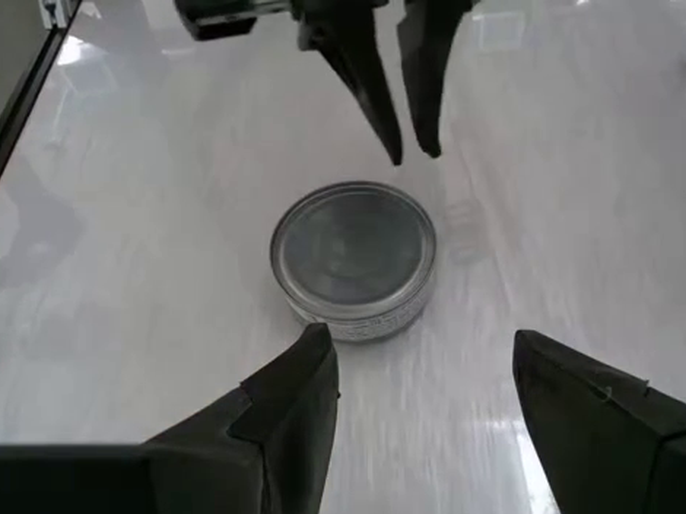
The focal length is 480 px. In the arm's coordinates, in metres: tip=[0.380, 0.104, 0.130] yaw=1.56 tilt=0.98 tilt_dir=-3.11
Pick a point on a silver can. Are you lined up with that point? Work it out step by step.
Silver can: pixel (353, 240)
Where the gripper would land, going straight down: (424, 475)
Gap right in the picture ≈ -0.033 m
Gap up in the picture ≈ 0.108 m
Picture right, in the arm's axes = (cos(yaw), sin(yaw)) = (cos(1.56), sin(1.56)) = (0.011, 1.000)
Picture up, in the arm's axes = (-sin(yaw), cos(yaw)) = (-1.000, 0.011)
Move = gap right × picture right + gap up × picture up = -0.033 × (0.011, 1.000) + 0.108 × (-1.000, 0.011) = (-0.108, -0.032) m
Target = tip + move = (0.380, 0.104) + (-0.108, -0.032) = (0.272, 0.072) m
Distance to move = √((-0.108)² + (-0.032)²) = 0.113 m
Lined up (within 0.02 m)? 0.113 ≥ 0.02, so no
